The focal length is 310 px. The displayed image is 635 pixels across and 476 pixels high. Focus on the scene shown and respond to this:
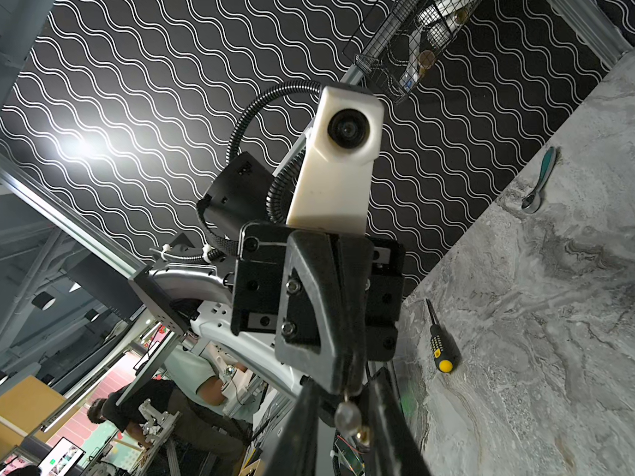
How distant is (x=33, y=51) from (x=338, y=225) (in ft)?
2.893

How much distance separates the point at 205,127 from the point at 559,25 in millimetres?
793

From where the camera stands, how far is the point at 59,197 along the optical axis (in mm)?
779

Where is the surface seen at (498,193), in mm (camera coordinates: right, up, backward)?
(432, 101, -693)

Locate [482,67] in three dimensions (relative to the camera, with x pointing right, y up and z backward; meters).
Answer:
(0.364, 0.350, -0.632)

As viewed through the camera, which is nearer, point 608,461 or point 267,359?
point 608,461

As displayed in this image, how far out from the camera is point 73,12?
671mm

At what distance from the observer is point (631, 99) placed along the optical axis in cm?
44.7

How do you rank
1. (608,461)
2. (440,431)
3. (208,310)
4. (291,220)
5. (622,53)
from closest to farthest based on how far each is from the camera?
(291,220)
(608,461)
(440,431)
(208,310)
(622,53)

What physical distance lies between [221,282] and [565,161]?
58.9 centimetres

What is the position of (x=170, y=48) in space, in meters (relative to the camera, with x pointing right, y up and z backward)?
(-0.307, 0.374, -0.669)

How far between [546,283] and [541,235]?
0.309ft

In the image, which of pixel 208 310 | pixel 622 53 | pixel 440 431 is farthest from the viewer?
pixel 622 53

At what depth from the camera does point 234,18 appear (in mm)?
640

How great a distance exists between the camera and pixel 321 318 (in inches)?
4.39

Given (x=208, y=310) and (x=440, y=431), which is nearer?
(x=440, y=431)

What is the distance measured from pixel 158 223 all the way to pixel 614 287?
845 mm

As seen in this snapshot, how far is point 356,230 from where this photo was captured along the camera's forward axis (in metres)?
0.176

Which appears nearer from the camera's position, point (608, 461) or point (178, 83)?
point (608, 461)

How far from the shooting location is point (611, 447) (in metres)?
0.237

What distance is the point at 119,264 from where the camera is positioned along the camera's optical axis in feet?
2.568

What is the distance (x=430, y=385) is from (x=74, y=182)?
85.5 centimetres

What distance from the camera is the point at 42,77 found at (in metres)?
0.713
